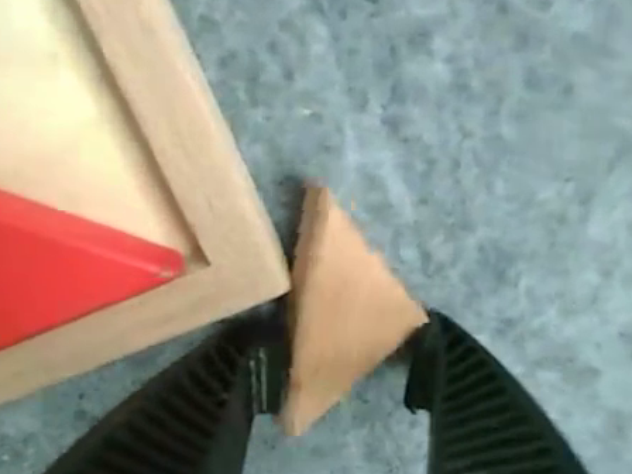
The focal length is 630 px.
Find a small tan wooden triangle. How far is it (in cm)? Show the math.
Position in the image: (354, 312)
Edges: (289, 309), (426, 320)
Size in pixels = sqrt((426 - 289)**2 + (320 - 309)**2) = 137 px
Physical size ~ 2.5 cm
Distance from the camera = focal length * physical size / size in pixels = 630 * 2.5 / 137 = 11.5 cm
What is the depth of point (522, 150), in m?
0.11
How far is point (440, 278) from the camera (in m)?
0.12
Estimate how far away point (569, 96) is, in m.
0.10
